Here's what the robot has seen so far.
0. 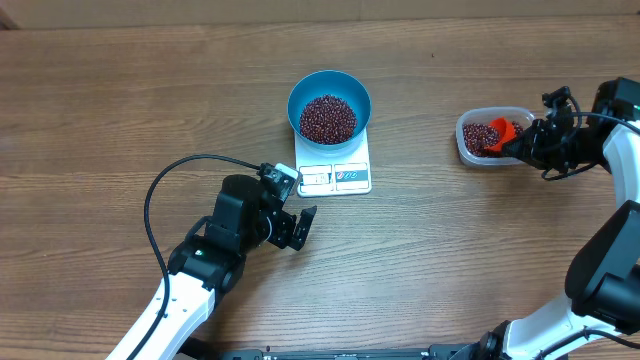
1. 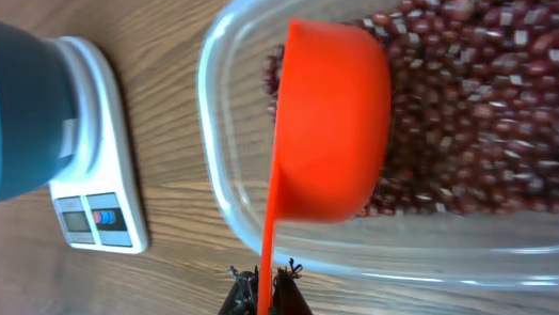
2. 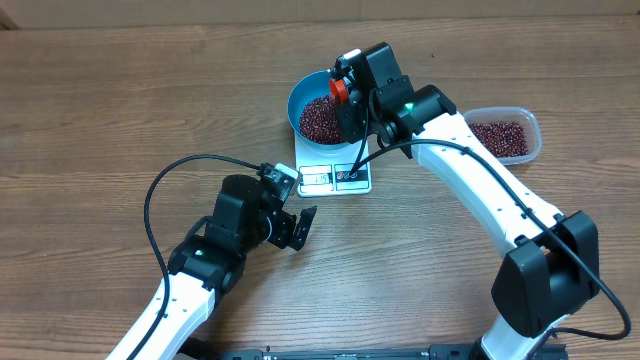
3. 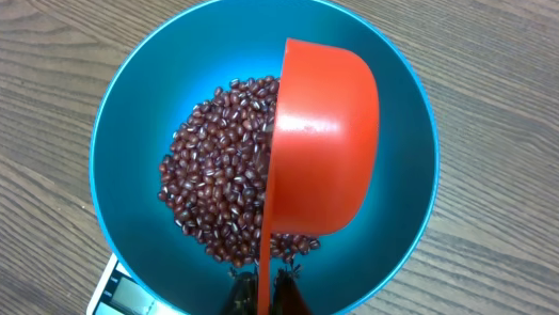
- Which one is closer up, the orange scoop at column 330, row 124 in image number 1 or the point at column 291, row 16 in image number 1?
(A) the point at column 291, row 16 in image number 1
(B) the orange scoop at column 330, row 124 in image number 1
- (B) the orange scoop at column 330, row 124 in image number 1
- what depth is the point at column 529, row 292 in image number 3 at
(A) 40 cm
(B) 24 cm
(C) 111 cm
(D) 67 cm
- (B) 24 cm
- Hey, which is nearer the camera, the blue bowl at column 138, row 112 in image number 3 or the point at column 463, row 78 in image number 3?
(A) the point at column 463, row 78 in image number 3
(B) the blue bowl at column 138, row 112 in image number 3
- (B) the blue bowl at column 138, row 112 in image number 3
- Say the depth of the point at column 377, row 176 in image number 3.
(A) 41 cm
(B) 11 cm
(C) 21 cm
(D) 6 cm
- (C) 21 cm
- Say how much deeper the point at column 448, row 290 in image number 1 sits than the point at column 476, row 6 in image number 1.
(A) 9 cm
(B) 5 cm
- (B) 5 cm
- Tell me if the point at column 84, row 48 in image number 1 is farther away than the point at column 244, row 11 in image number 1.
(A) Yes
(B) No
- (A) Yes
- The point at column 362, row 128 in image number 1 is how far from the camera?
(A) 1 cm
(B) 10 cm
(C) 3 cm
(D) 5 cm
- (B) 10 cm
